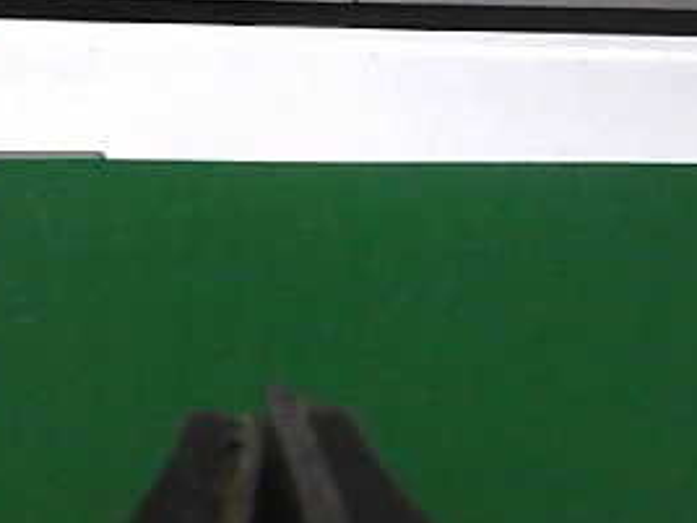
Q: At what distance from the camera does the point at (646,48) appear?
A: 605 millimetres.
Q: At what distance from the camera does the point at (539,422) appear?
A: 343 millimetres.
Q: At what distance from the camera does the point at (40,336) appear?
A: 348 millimetres.
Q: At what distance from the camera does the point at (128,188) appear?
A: 395 millimetres.
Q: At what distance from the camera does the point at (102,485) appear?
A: 315 millimetres.
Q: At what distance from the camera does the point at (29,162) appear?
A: 399 millimetres.
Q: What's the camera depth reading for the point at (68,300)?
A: 359 millimetres.
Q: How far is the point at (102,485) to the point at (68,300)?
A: 65 millimetres.
